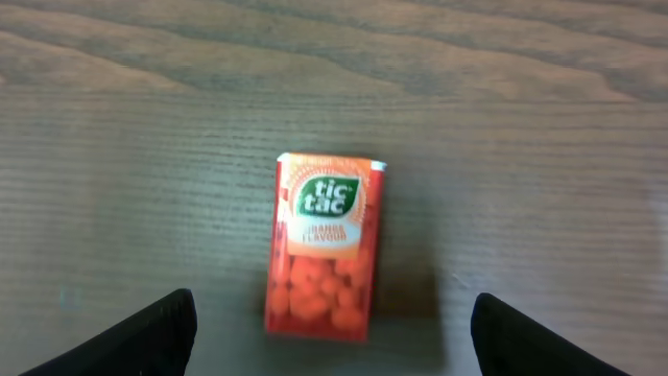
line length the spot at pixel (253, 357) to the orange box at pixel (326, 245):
55 mm
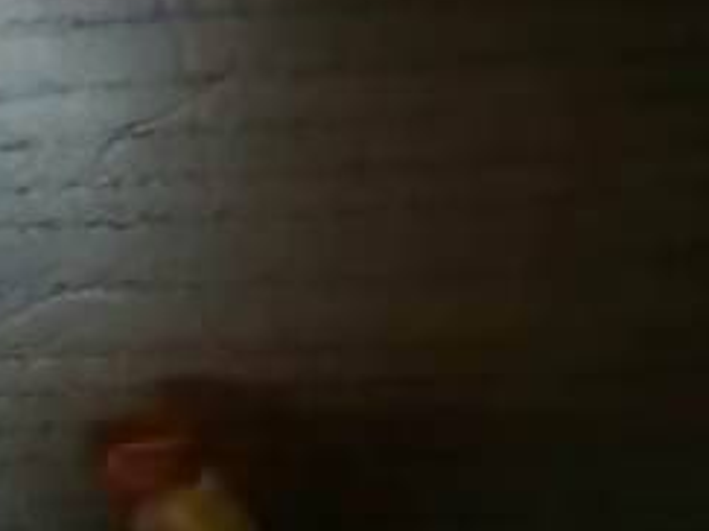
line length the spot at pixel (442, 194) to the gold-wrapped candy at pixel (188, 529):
38 mm
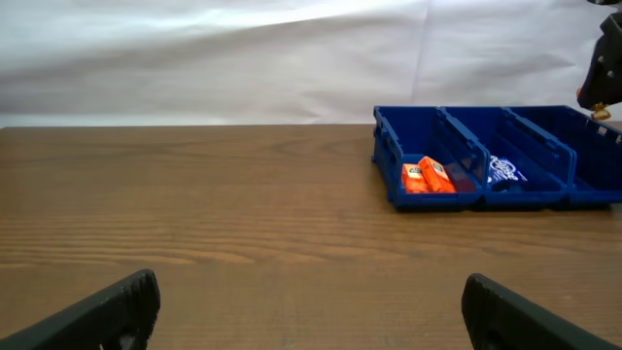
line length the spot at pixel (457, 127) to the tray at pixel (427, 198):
110 mm
